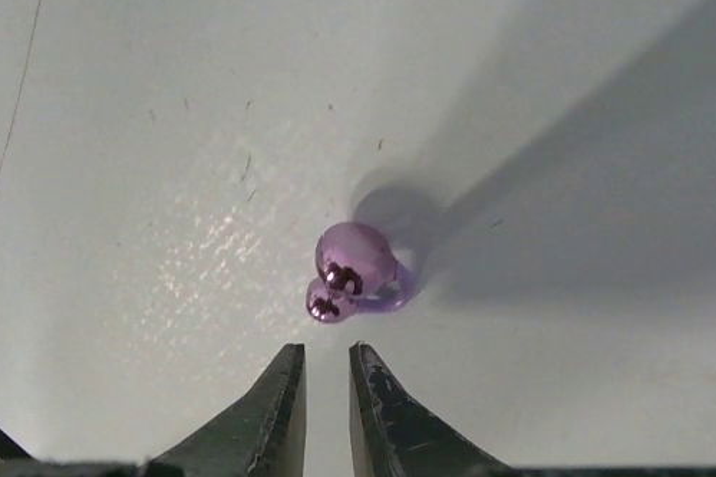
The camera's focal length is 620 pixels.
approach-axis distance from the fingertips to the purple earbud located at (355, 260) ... 0.5 inches
